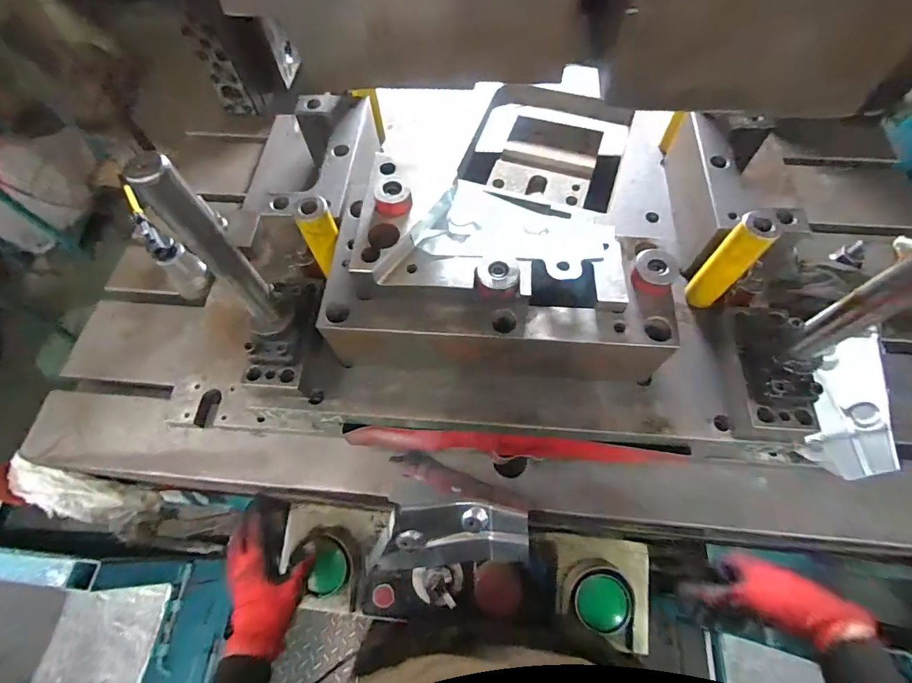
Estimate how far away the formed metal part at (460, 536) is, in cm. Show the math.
Opposite edges: (372, 551), (529, 539)
True size: about 21.1 cm
Apparent size = sqrt((529 - 372)^2 + (551 - 539)^2) = 157 px
Focal length: about 430 px
Distance = focal length * true size / apparent size = 430 * 21.1 / 157 = 57.8 cm
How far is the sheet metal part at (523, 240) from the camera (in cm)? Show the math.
Opposite edges: (427, 233), (627, 291)
True size: about 23.4 cm
Apparent size = sqrt((627 - 427)^2 + (291 - 233)^2) = 208 px
Distance = focal length * true size / apparent size = 430 * 23.4 / 208 = 48.4 cm
